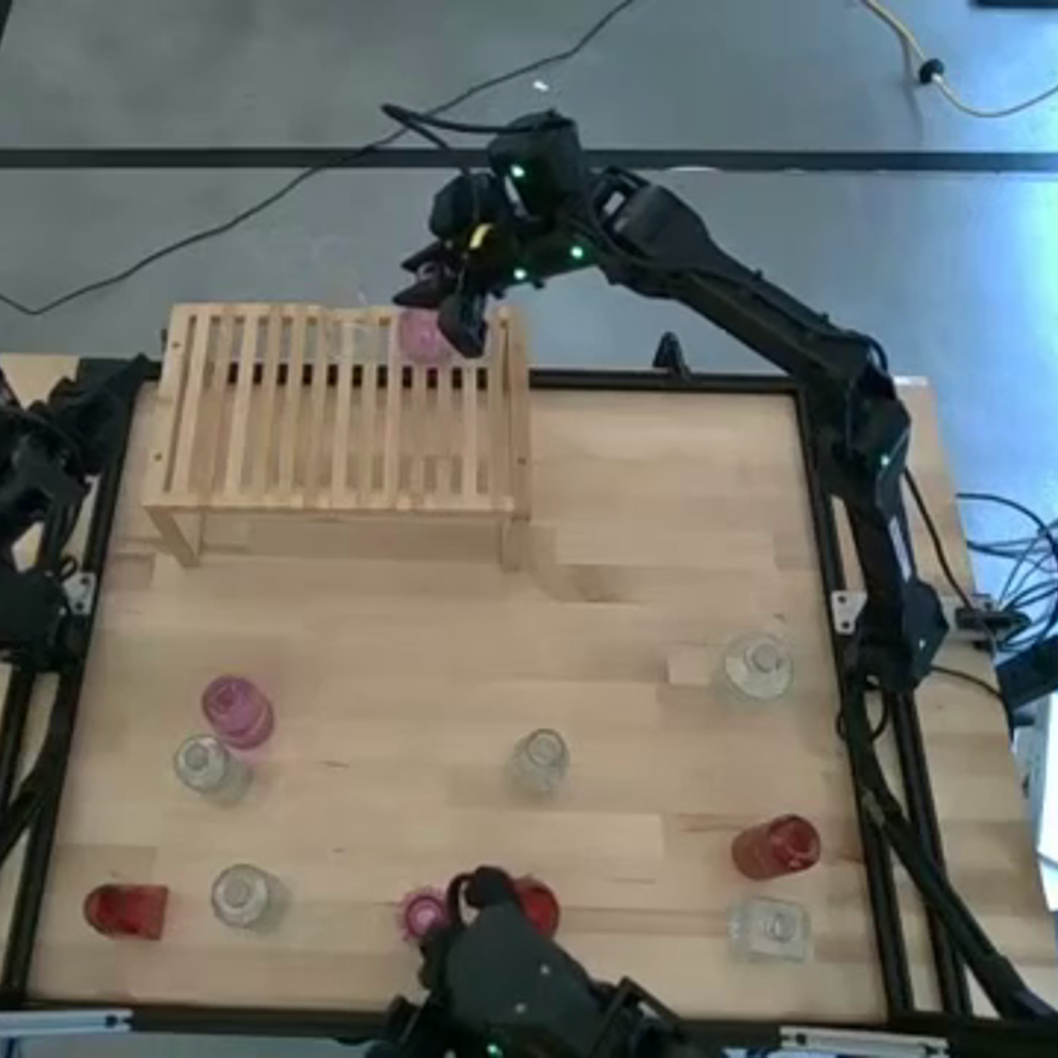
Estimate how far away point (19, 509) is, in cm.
70.1
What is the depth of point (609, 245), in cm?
72.8
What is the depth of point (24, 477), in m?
0.626
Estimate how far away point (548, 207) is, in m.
0.757
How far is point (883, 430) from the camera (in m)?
0.756
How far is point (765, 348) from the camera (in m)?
0.738
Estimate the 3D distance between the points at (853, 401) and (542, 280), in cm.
28.3
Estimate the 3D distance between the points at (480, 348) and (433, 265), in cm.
12.3
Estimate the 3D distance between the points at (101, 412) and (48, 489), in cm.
8.8
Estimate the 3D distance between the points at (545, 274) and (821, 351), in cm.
24.0
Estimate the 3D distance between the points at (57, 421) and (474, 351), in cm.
35.0
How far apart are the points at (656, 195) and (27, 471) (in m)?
0.511
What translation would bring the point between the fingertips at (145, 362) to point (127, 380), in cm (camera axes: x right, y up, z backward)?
-1.1, -1.4, 0.8
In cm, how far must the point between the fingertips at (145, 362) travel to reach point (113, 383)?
2.9
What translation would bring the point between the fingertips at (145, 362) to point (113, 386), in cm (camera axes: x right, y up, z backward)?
-2.0, -1.9, 1.1
